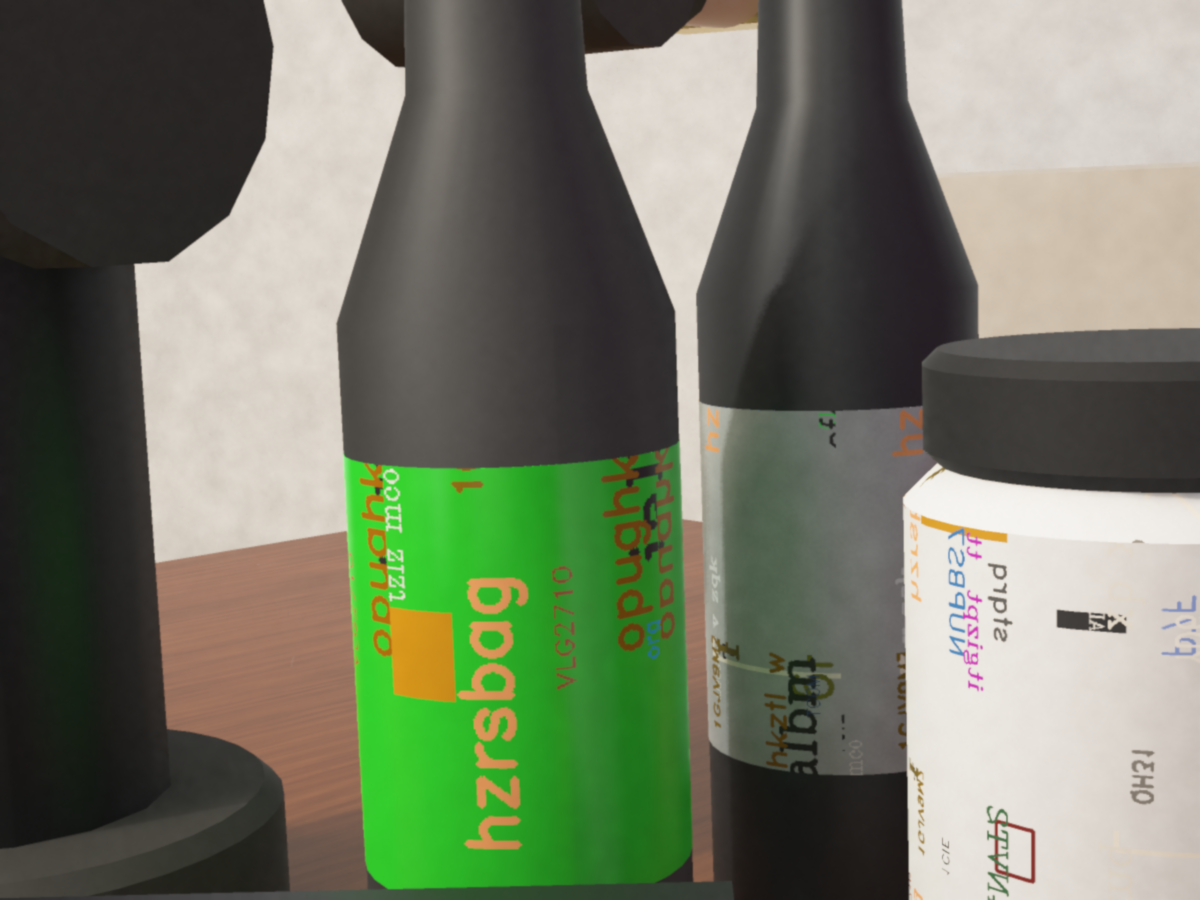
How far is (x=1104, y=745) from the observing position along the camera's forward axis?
0.671 ft

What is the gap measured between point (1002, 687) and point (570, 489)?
98 millimetres

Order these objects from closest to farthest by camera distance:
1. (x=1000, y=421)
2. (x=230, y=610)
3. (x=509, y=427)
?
(x=1000, y=421), (x=509, y=427), (x=230, y=610)

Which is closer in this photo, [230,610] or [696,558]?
[230,610]

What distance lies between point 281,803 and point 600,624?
12.6cm

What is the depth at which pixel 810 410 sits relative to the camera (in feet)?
1.167

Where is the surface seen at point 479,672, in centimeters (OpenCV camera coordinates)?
(-2.0, 3.7, 29.4)

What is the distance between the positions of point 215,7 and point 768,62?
0.114 meters

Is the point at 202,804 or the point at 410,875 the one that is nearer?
the point at 410,875

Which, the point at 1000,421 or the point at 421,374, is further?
the point at 421,374

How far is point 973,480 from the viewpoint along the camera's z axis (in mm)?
220

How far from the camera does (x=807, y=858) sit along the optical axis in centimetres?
36.9

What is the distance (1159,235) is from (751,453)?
1.690 meters

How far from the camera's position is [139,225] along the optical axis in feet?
1.141

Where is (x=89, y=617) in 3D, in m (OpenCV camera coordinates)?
(-0.103, 0.034, 0.360)

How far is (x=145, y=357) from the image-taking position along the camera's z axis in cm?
282.9

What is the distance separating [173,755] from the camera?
1.355 ft

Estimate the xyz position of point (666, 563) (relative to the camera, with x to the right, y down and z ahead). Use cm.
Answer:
(1.2, 2.0, 30.7)

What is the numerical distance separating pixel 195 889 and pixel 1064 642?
0.210 m

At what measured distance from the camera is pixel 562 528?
0.292 m

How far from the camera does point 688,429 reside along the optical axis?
8.311 ft

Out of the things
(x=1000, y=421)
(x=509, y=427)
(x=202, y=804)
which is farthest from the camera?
(x=202, y=804)

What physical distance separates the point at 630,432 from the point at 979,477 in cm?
8.9
